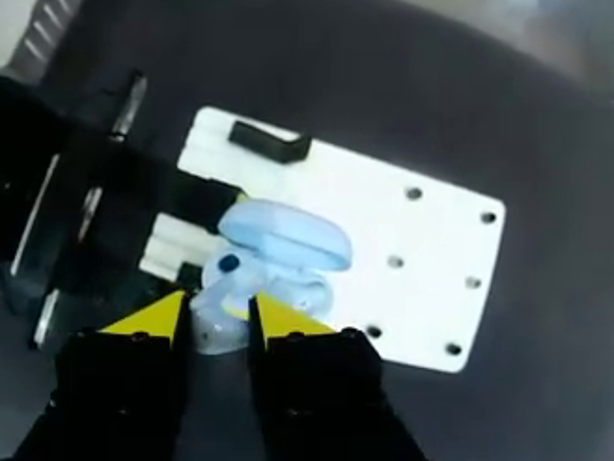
- How far is pixel [402, 245] from where the picture was taken?
- 32.9 centimetres
- How far is pixel [167, 62] from where the picture was taken?
- 32.2 centimetres
- How far is pixel [193, 262] from where the picture was taken?
- 30.9 centimetres
